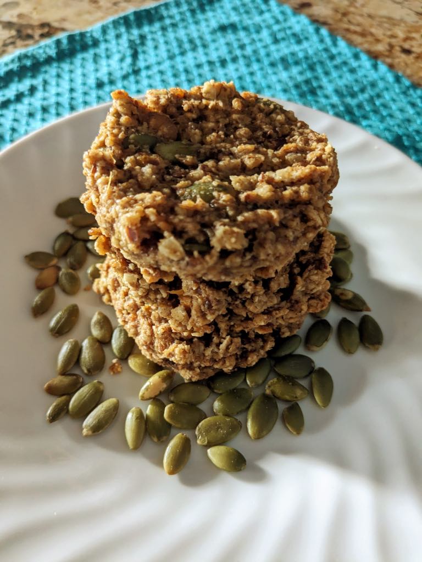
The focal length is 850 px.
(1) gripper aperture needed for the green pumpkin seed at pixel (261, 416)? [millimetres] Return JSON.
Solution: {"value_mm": 9}
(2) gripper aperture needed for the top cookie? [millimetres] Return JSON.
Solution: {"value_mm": 65}
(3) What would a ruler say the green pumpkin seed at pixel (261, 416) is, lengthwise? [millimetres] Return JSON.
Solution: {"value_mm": 13}
